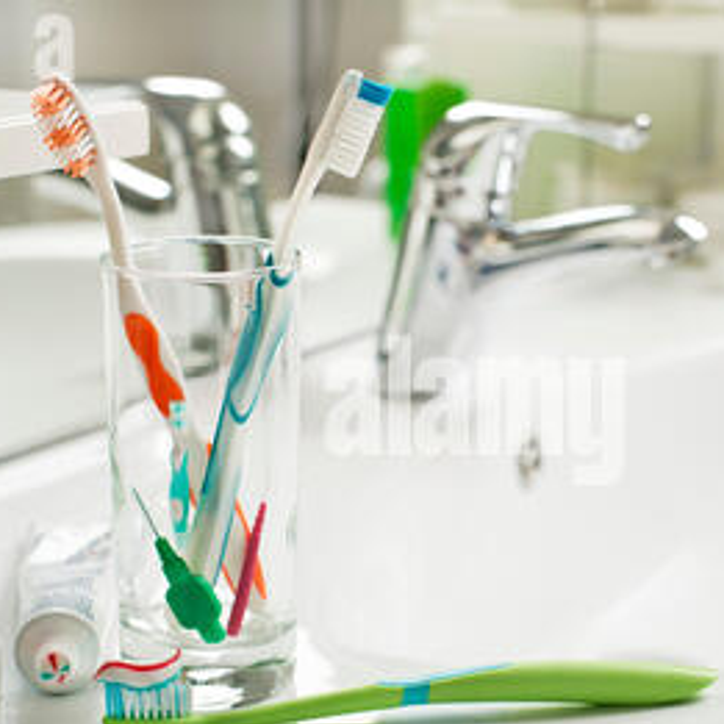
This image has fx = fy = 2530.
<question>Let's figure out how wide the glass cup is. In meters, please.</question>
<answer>0.057 m</answer>
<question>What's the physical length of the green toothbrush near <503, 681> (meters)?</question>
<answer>0.186 m</answer>
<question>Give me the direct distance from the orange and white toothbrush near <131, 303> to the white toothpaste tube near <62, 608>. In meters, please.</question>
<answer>0.101 m</answer>
